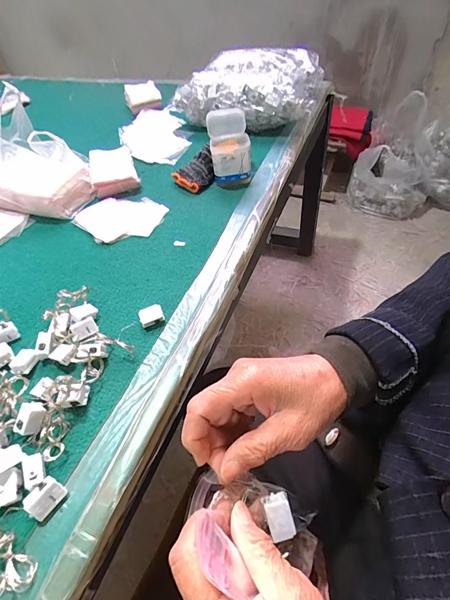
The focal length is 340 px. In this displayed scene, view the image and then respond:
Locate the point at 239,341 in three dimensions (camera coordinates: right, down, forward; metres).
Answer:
(0.046, 0.132, 1.071)

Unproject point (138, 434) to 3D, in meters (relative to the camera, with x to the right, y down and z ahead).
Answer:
(-0.081, 0.126, 0.314)

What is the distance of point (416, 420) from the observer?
23.6 centimetres

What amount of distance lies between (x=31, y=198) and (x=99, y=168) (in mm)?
132

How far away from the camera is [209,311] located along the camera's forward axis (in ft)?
1.338

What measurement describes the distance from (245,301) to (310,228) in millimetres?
422

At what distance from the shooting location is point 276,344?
3.466ft

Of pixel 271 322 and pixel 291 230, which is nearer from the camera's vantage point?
pixel 271 322

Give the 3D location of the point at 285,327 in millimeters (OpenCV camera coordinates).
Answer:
(196, 91, 1094)

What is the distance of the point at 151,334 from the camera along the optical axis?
39.2 centimetres

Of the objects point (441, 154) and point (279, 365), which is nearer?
point (279, 365)

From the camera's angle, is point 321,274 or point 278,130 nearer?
point 278,130

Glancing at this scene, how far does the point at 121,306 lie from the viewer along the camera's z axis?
42.5 centimetres

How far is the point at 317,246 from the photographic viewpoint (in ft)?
4.419

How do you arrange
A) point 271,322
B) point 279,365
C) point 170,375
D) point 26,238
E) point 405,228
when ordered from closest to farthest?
1. point 279,365
2. point 170,375
3. point 26,238
4. point 271,322
5. point 405,228

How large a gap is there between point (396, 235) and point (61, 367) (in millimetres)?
1354

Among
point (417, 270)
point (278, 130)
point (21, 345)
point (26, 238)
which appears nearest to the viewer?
point (21, 345)

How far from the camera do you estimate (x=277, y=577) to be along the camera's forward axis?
7.37 inches

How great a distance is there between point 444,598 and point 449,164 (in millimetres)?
1492

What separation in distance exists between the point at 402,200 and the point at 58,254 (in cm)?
131.9

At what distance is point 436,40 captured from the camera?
1.223m

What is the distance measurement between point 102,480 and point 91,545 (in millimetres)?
46

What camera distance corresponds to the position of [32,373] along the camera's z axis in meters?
0.375
